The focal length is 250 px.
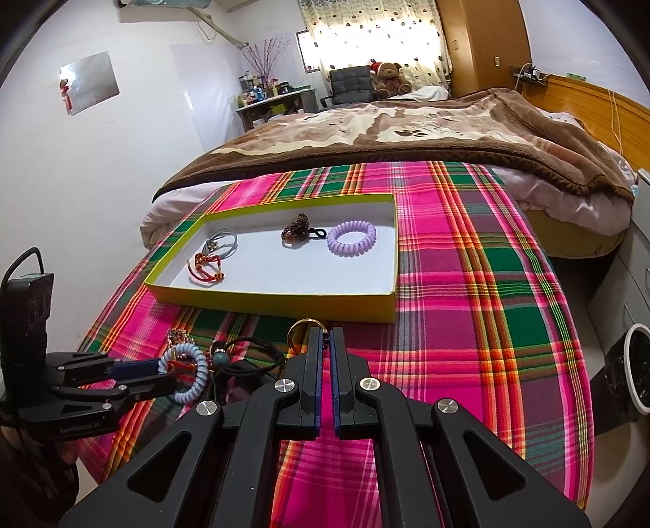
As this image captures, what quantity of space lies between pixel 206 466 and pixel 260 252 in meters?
0.256

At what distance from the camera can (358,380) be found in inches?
3.24

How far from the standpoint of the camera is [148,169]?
49.62 inches

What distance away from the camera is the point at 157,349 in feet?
0.688

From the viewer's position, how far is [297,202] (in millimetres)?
300

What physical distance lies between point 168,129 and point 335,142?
4.683 ft

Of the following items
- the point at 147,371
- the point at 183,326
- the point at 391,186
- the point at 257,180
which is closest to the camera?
the point at 147,371

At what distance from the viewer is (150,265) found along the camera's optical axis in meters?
0.340

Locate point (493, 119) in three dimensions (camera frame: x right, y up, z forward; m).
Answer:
(0.918, 0.824, 0.920)

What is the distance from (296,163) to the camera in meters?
0.593

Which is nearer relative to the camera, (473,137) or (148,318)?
(148,318)

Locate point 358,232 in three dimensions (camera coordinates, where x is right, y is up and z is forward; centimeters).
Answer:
(3.9, 4.5, 27.5)

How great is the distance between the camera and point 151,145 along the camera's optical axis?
4.064 ft

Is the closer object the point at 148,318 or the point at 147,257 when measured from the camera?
the point at 148,318

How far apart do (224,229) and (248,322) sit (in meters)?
0.188

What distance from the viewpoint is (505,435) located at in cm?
9.8

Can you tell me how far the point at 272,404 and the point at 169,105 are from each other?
2.105m
